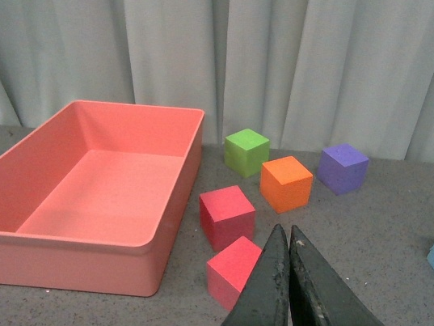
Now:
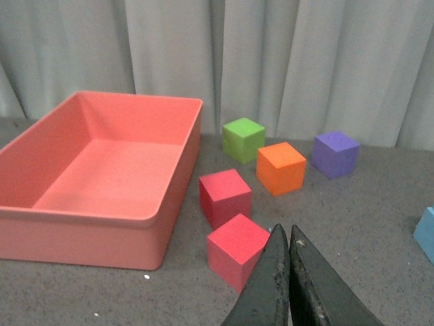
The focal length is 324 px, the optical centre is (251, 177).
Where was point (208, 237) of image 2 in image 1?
[209, 263]
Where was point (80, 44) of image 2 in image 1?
[77, 51]
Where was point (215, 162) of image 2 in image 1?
[217, 175]
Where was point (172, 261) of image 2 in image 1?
[169, 286]
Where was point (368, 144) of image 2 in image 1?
[376, 156]
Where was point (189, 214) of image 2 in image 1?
[189, 233]
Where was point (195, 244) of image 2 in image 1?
[194, 267]
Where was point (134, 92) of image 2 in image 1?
[133, 101]
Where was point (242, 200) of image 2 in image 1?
[245, 220]
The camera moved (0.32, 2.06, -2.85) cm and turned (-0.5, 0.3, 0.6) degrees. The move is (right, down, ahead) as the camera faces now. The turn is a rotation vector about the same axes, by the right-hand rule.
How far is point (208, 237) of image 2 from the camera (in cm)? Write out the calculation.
In image 1: (209, 263)
Lens distortion: small
Without the rotation = (209, 263) rotated by (0.5, -0.3, -0.6) degrees = (208, 260)
Parallax in y = 260 - 237 = 23 px
Pixels from centre = 260 - 177 = 83 px
Depth = (focal length · move down - pixels from centre · move ahead) / parallax = (324 · 2.06 - 83 · (-2.85)) / 23 = (667.44 - (-236.55)) / 23 = 903.99 / 23 = 39.3 cm
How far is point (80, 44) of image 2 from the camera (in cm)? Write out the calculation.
In image 1: (77, 51)
Lens distortion: small
Without the rotation = (77, 51) rotated by (0.5, -0.3, -0.6) degrees = (73, 49)
Parallax in x = 73 - 80 = -7 px, too small to triangulate
Depth by eye ≈ 61.1 cm
